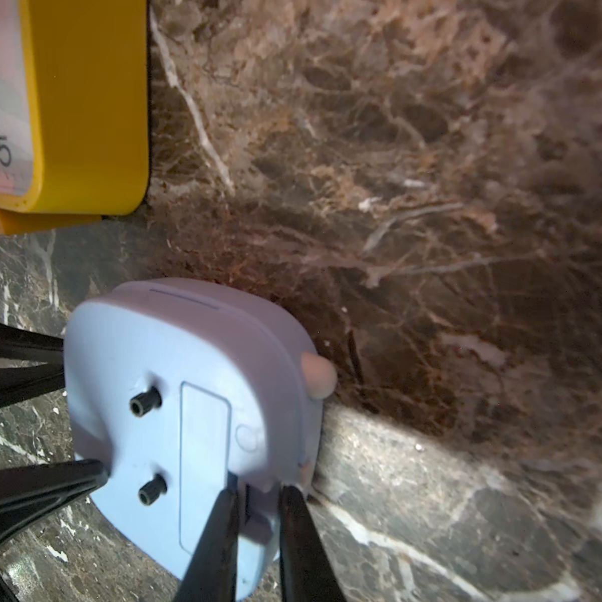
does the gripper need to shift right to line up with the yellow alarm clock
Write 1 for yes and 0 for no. 0
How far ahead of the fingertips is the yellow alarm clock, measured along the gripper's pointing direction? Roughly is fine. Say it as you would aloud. eighty millimetres
